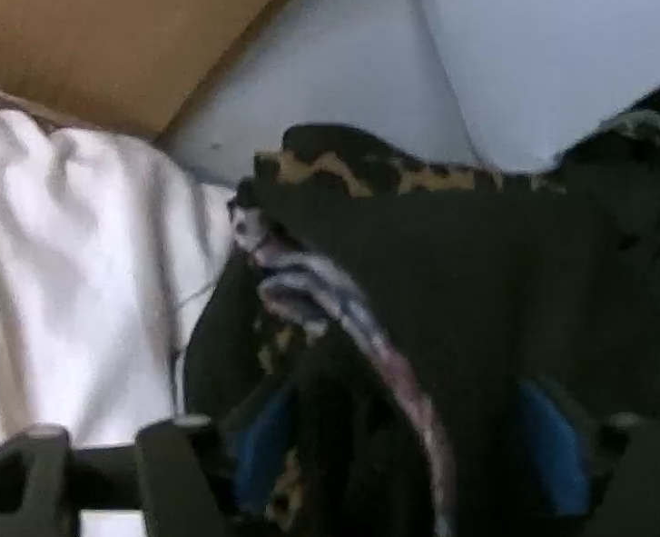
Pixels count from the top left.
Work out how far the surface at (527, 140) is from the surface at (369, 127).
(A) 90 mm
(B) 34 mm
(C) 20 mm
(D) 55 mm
A
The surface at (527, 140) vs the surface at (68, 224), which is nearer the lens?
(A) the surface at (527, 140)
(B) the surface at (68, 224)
B
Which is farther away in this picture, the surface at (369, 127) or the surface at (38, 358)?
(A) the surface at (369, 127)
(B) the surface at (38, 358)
A
